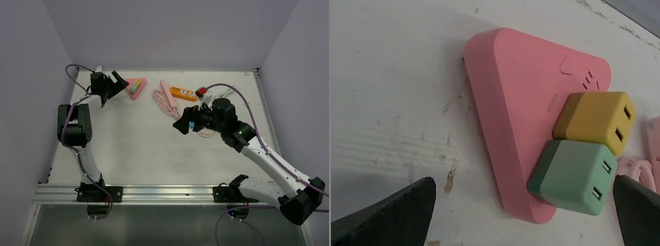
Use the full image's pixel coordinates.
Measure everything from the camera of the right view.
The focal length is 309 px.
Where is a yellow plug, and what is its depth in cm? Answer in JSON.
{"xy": [593, 118], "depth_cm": 20.1}
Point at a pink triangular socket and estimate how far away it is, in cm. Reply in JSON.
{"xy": [513, 120], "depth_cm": 19.0}
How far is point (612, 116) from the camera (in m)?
0.194
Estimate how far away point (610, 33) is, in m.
0.323
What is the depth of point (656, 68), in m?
0.375
